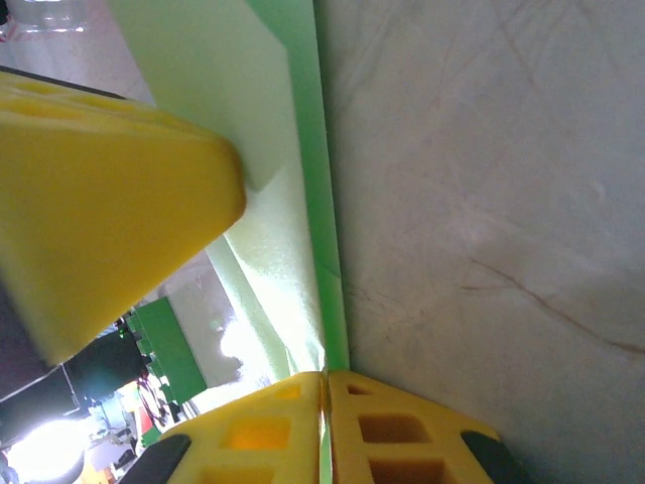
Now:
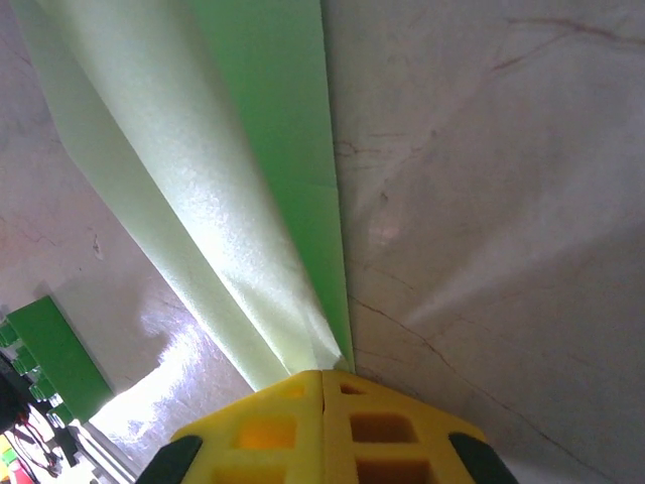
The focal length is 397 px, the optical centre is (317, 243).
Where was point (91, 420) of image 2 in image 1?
[191, 399]
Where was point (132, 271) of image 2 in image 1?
[220, 306]
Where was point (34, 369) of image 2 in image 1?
[151, 353]
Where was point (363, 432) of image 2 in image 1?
on the gripper
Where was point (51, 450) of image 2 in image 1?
[162, 406]
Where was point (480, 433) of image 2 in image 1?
on the gripper
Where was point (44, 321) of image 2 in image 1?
[161, 317]
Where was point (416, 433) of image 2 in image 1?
on the gripper
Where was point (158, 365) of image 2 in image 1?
[236, 380]
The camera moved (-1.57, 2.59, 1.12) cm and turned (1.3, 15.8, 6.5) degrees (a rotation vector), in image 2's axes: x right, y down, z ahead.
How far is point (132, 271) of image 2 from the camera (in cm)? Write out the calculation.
In image 1: (220, 306)
Lens distortion: small
With the camera's turn undone = (220, 306) rotated by (-1.3, -15.8, -6.5) degrees = (101, 342)
Shift in y = 342 - 271 = 71 px
Pixels from centre = 342 - 243 = 99 px
Depth = (focal length × move down - pixels from centre × move ahead) / shift = (397 × 2.59 - 99 × 1.12) / 71 = (1028.23 - 110.88) / 71 = 917.35 / 71 = 12.9 cm
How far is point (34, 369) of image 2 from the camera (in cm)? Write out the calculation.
In image 1: (151, 353)
Lens distortion: small
With the camera's turn undone = (151, 353) rotated by (-1.3, -15.8, -6.5) degrees = (17, 411)
Shift in y = 411 - 369 = 42 px
Pixels from centre = 411 - 243 = 168 px
Depth = (focal length × move down - pixels from centre × move ahead) / shift = (397 × 2.59 - 168 × 1.12) / 42 = (1028.23 - 188.16) / 42 = 840.07 / 42 = 20.0 cm
